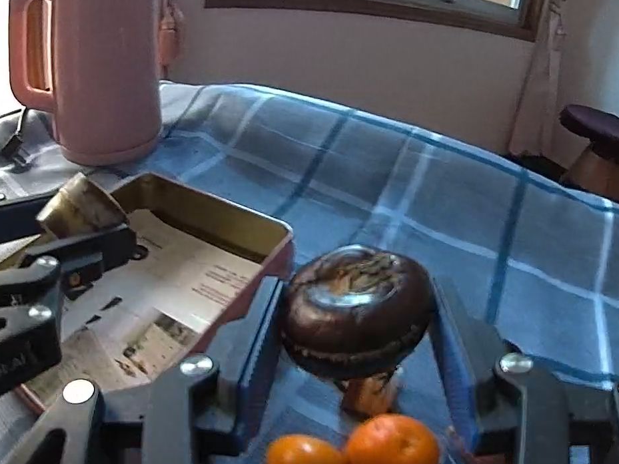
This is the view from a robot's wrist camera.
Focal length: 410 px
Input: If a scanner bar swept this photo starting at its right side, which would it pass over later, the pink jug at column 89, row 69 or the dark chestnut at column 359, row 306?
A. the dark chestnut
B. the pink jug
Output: B
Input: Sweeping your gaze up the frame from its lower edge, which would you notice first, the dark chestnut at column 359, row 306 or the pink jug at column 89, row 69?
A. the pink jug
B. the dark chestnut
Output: B
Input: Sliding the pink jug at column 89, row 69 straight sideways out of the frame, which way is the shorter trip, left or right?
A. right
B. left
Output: B
